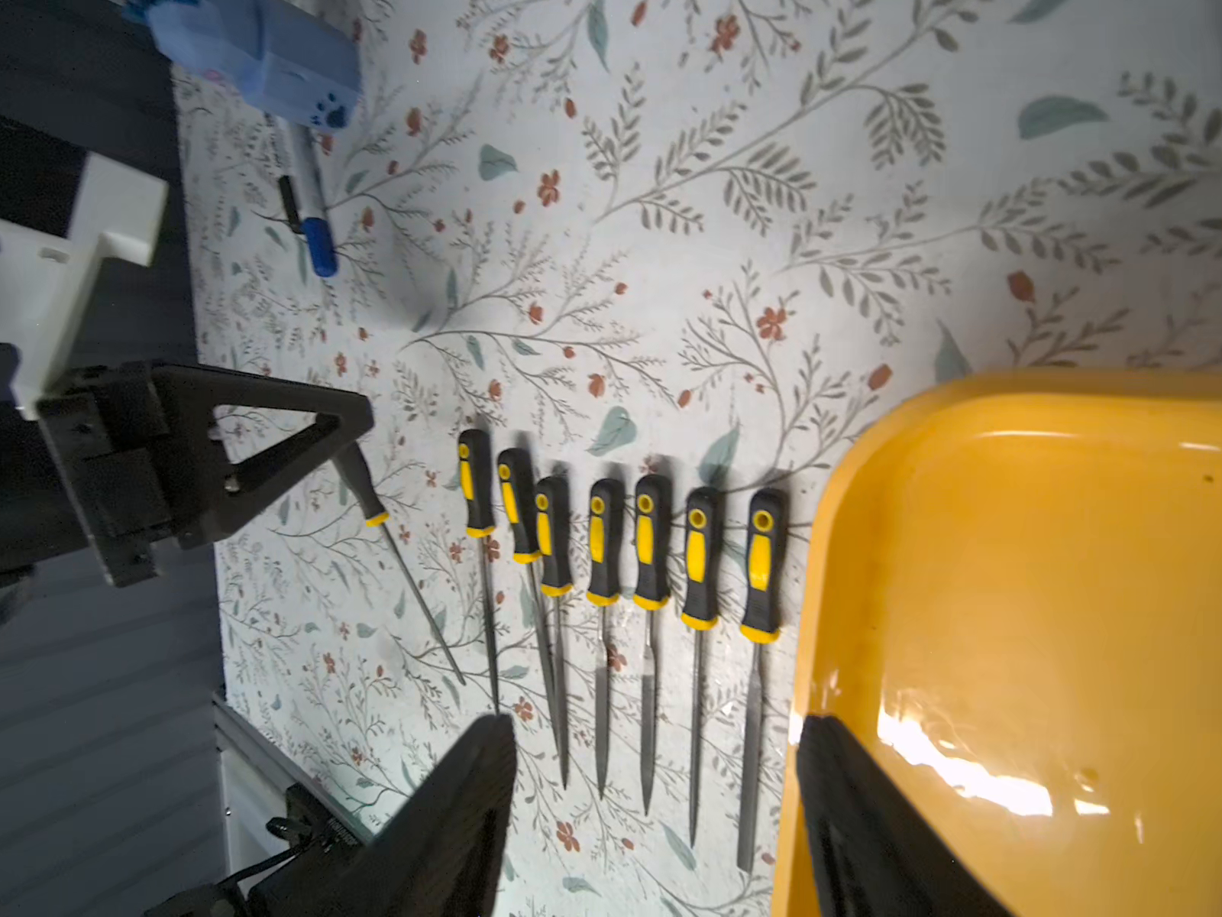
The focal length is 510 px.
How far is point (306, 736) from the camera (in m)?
0.500
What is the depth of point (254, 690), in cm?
56.2
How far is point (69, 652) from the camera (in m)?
0.523
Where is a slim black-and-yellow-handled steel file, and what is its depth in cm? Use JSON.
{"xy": [767, 504], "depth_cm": 21.2}
